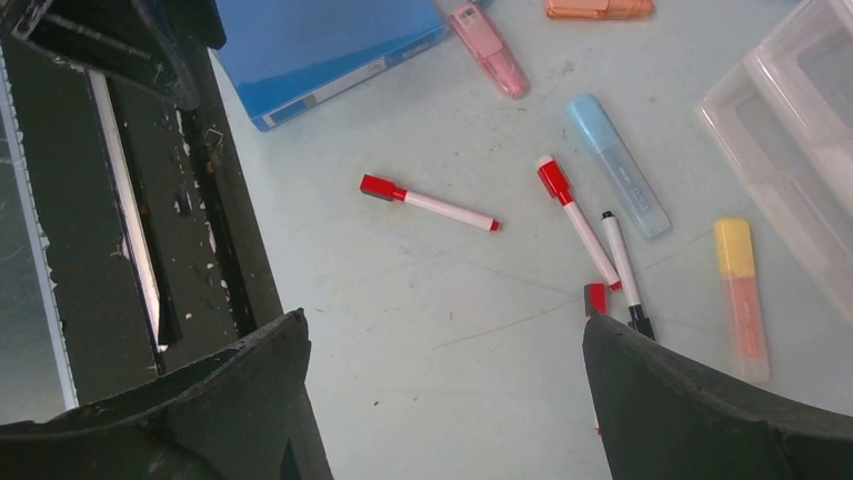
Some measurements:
Relative to the end effector, the red-capped marker at pixel (379,188) falls on the left.
The red marker at pixel (552,177) lies at roughly 0.353 m from the camera.
Compared with the jaws, the red marker at pixel (552,177) is off to the right.
